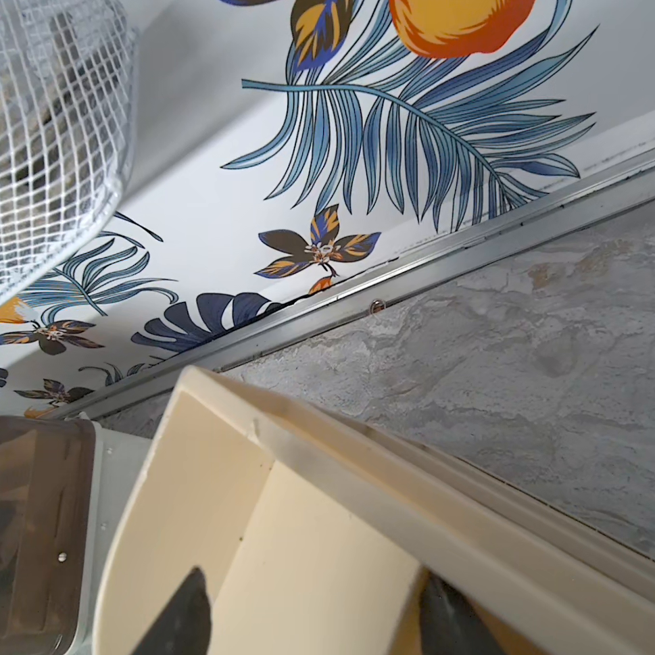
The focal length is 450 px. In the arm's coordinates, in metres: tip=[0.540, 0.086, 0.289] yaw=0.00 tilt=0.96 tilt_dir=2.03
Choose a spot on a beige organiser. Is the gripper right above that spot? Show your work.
Beige organiser: at (218, 507)
Spot straight below the gripper: (538, 549)
Offset right in the image ≈ -0.065 m
Offset up in the image ≈ 0.019 m
Image right, in the arm's axes = (cos(yaw), sin(yaw)) = (cos(0.00), sin(0.00)) = (1.000, 0.000)
Image up, in the arm's axes = (-sin(yaw), cos(yaw)) = (0.000, 1.000)
Move = offset right × image right + offset up × image up = -0.065 × (1.000, 0.000) + 0.019 × (0.000, 1.000) = (-0.065, 0.019) m
Target = tip + move = (0.540, 0.086) + (-0.065, 0.019) = (0.475, 0.105) m
Length of the move = √((-0.065)² + 0.019²) = 0.068 m
Lined up (within 0.02 m)? 0.068 ≥ 0.02, so no
